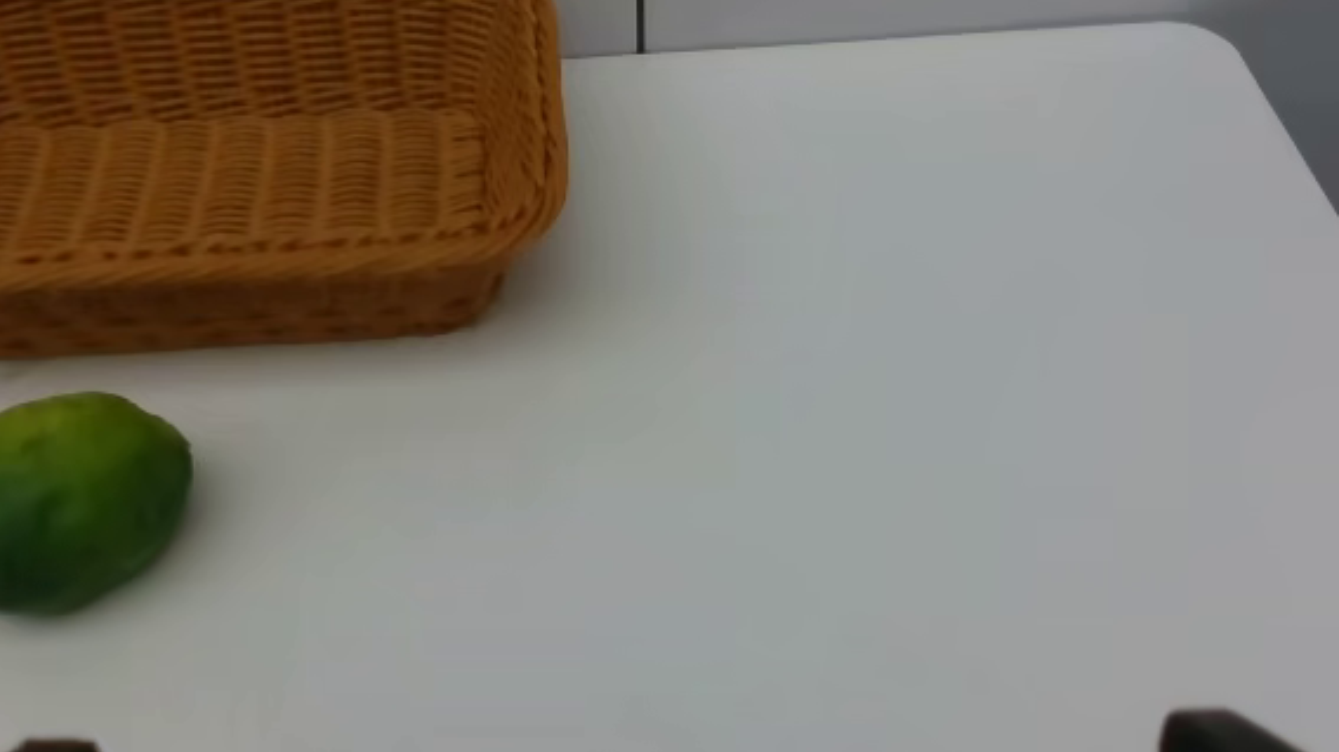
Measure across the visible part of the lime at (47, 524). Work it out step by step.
True span ≈ 7.0 cm
Edge pixels: (28, 613), (76, 394)
Apparent span = √((76 - 28)² + (613 - 394)²) = 224 px
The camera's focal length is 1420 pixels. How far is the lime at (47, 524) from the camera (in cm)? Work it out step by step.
Depth = focal length × true span / apparent span = 1420 × 7.0 / 224 = 44.4 cm
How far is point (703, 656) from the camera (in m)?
0.444
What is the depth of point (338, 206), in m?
0.603
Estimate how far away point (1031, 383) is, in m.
0.516
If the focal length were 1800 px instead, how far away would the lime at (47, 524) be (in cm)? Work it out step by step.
Depth = focal length × true span / apparent span = 1800 × 7.0 / 224 = 56.2 cm
